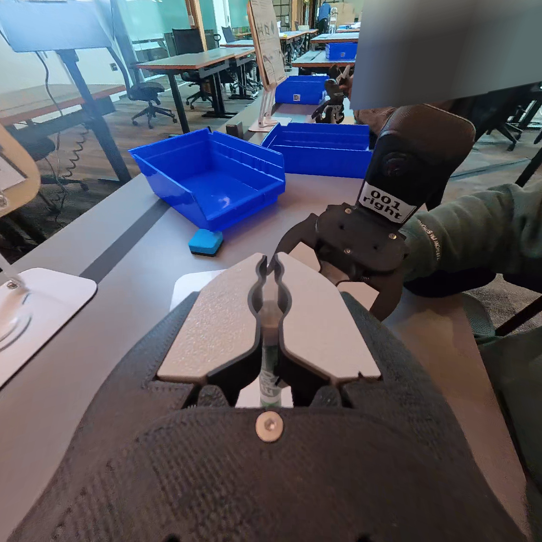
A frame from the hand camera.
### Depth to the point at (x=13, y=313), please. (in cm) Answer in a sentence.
The distance between the lens and the point at (x=13, y=313) is 33cm.

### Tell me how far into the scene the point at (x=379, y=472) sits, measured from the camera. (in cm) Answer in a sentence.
The photo places the point at (x=379, y=472) at a depth of 4cm.

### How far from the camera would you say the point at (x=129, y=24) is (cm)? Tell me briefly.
The depth of the point at (x=129, y=24) is 435cm.

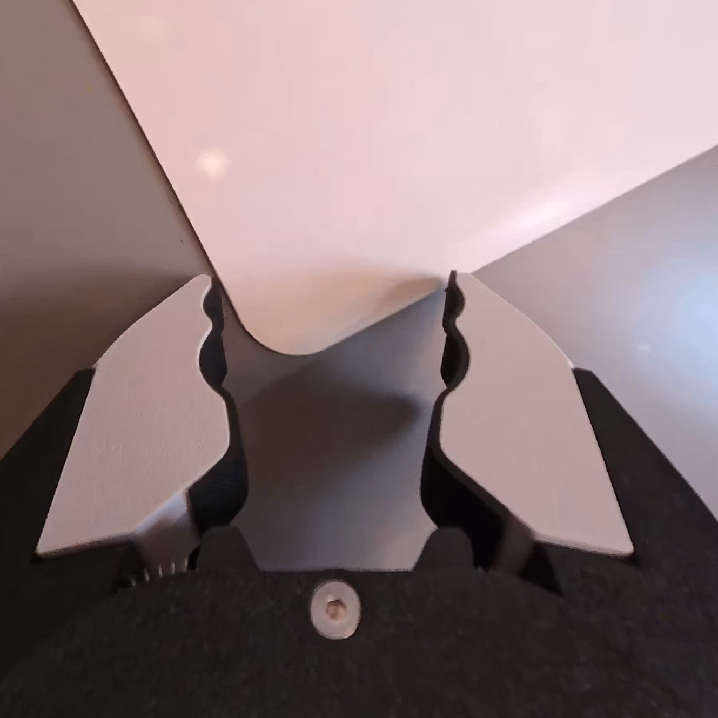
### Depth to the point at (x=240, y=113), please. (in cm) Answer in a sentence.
The distance between the lens and the point at (x=240, y=113) is 13cm.

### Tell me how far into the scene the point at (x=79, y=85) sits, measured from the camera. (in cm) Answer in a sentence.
The photo places the point at (x=79, y=85) at a depth of 12cm.

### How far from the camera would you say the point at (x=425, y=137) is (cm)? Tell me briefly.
The depth of the point at (x=425, y=137) is 14cm.

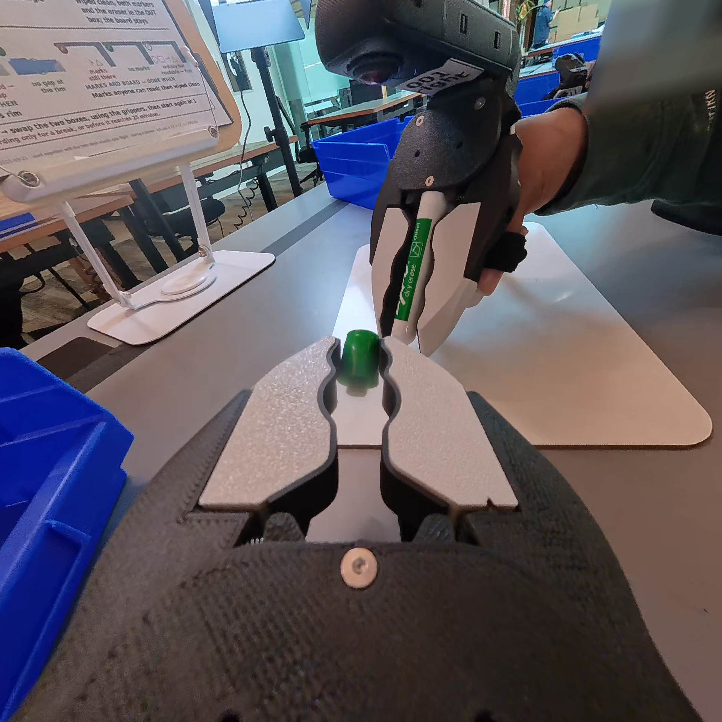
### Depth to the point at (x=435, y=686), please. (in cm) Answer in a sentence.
The distance between the lens and the point at (x=435, y=686) is 4cm.

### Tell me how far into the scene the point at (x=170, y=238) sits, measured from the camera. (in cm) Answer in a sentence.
The photo places the point at (x=170, y=238) at a depth of 138cm.

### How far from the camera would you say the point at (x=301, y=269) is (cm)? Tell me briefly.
The depth of the point at (x=301, y=269) is 41cm.

